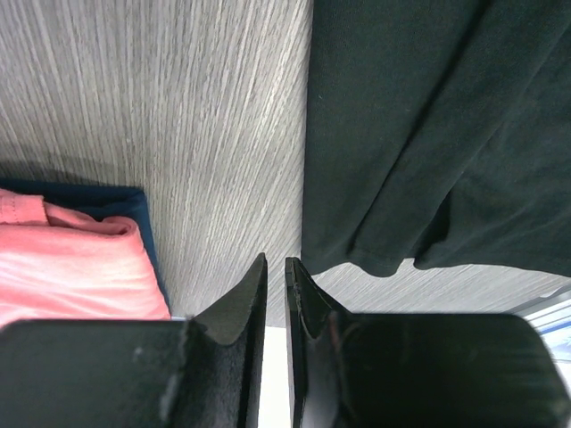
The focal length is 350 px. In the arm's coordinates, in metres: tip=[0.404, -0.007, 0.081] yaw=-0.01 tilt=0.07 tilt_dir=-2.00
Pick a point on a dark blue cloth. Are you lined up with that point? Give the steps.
Dark blue cloth: pixel (98, 201)
Going straight down, the gripper lands at: (282, 151)
Error right in the picture ≈ -0.110 m
Error up in the picture ≈ -0.033 m
Picture right, in the arm's axes = (cos(yaw), sin(yaw)) = (cos(-0.01), sin(-0.01)) = (1.000, -0.010)
Picture up, in the arm's axes = (-sin(yaw), cos(yaw)) = (0.010, 1.000)
Move = error right × picture right + error up × picture up = -0.110 × (1.000, -0.010) + (-0.033) × (0.010, 1.000) = (-0.110, -0.032) m
Target = tip + move = (0.404, -0.007) + (-0.110, -0.032) = (0.294, -0.039) m
Length of the move = √((-0.110)² + (-0.032)²) = 0.115 m
Lined up (within 0.02 m)? 0.115 ≥ 0.02, so no
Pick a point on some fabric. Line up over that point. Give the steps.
Fabric: pixel (439, 147)
Going straight down, the gripper lands at: (282, 151)
Error right in the picture ≈ 0.076 m
Error up in the picture ≈ 0.016 m
Picture right, in the arm's axes = (cos(yaw), sin(yaw)) = (cos(-0.01), sin(-0.01)) = (1.000, -0.010)
Picture up, in the arm's axes = (-sin(yaw), cos(yaw)) = (0.010, 1.000)
Move = error right × picture right + error up × picture up = 0.076 × (1.000, -0.010) + 0.016 × (0.010, 1.000) = (0.076, 0.015) m
Target = tip + move = (0.404, -0.007) + (0.076, 0.015) = (0.480, 0.008) m
Length of the move = √(0.076² + 0.015²) = 0.077 m
Lined up before the move (within 0.02 m)? 0.077 ≥ 0.02, so no
